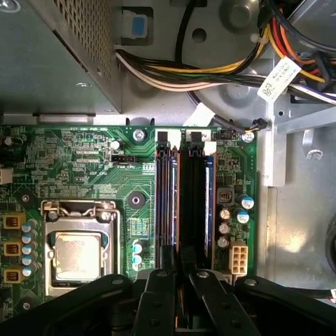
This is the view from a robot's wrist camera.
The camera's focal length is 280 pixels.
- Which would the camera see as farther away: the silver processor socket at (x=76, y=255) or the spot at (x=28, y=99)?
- The silver processor socket at (x=76, y=255).
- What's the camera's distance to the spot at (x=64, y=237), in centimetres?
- ~17.9 centimetres.
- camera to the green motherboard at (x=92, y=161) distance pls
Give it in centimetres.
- ~18.3 centimetres.
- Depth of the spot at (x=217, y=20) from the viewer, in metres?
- ~0.193 metres.
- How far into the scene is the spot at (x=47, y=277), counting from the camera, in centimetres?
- ~17.9 centimetres.
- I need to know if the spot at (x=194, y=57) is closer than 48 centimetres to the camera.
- Yes.
